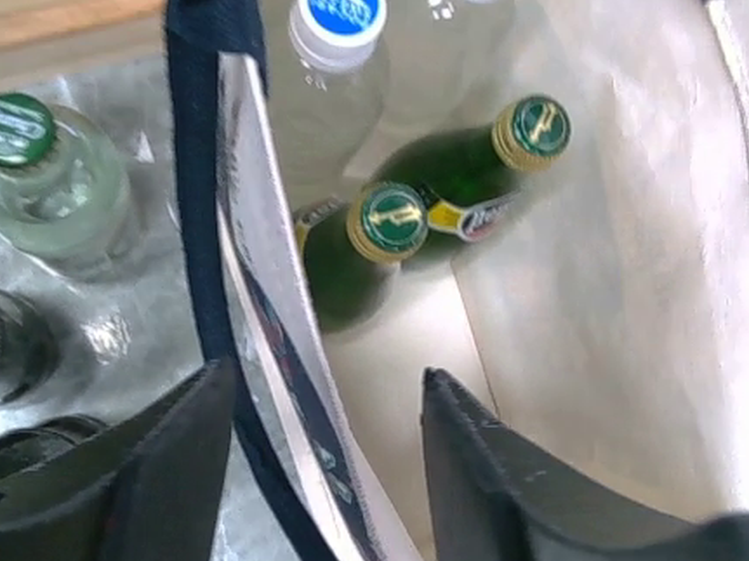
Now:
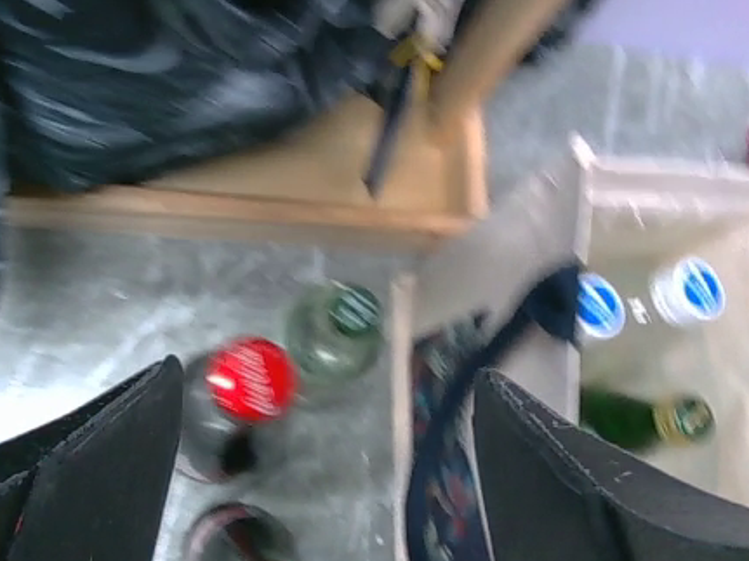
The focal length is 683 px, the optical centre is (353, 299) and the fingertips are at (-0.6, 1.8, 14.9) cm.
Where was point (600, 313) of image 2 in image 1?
[351, 12]
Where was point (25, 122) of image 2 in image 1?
out of view
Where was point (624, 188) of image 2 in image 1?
out of view
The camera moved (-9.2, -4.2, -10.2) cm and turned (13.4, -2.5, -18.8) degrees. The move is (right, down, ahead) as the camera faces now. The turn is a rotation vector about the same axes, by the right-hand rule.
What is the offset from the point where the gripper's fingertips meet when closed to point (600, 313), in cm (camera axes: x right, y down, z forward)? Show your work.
Same point in image 1: (351, 12)
Lens distortion: small
Corrected for the turn = (351, 12) rotated by (-13.4, 2.5, 18.8) degrees = (442, 201)
Parallax in x = 442 - 600 = -158 px
Pixels from centre = 442 - 353 = 89 px
Depth = (focal length * move right - pixels from centre * move ahead) / parallax = (683 * (-9.2) - 89 * (-10.2)) / (-158) = (-6283.6 - (-907.8)) / (-158) = -5375.8 / (-158) = 34.0 cm
Right of the camera = (x - centre x) * depth / focal length = (600 - 353) * 34.0 / 683 = 12.3 cm
Down from the camera = (y - centre y) * depth / focal length = (313 - 299) * 34.0 / 683 = 0.7 cm
From the fingertips = (right, down, depth) - fingertips = (12.3, 0.7, 34.0) - (-0.6, 1.8, 14.9) = (12.9, -1.1, 19.1) cm
Between the fingers? no
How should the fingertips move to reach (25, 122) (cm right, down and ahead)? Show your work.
Same point in image 1: out of view, so can't triangulate
Depth ≈ 29.4 cm
Right of the camera ≈ -14.3 cm
Down from the camera ≈ -7.7 cm
From the fingertips = (right, down, depth) - fingertips = (-14.3, -7.7, 29.4) - (-0.6, 1.8, 14.9) = (-13.7, -9.5, 14.5) cm
Between the fingers? no
